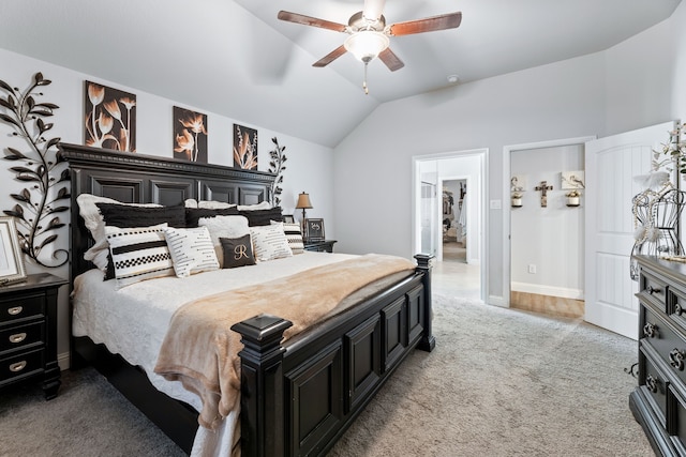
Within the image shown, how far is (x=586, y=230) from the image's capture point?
10.8ft

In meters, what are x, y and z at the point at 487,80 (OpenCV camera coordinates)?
(1.84, -1.89, 3.90)

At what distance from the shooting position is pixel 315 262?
2.58 meters

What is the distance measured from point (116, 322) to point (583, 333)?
3875mm

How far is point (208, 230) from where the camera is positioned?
253 cm

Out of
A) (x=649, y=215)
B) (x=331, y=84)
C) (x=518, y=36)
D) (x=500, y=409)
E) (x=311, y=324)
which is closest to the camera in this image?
(x=311, y=324)

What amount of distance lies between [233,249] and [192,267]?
1.23 feet

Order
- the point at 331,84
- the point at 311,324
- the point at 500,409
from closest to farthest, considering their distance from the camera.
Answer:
the point at 311,324 < the point at 500,409 < the point at 331,84

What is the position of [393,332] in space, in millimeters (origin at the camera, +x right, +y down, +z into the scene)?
(350, 714, 2096)

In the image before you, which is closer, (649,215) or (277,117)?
(649,215)

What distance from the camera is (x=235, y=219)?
2.75 meters

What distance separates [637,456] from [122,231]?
313 centimetres

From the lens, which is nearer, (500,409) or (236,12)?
(500,409)

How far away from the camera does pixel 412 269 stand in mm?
2570

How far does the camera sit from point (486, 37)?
9.85 feet

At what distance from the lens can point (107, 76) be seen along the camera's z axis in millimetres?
2541

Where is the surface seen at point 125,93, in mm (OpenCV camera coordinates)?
(-1904, -1185, 2678)

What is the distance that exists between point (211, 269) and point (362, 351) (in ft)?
4.10

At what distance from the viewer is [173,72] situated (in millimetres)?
2770

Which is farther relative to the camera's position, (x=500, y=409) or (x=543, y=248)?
(x=543, y=248)

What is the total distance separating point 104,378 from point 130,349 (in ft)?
3.14

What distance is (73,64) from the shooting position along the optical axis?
234cm

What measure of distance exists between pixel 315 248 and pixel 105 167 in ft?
7.87
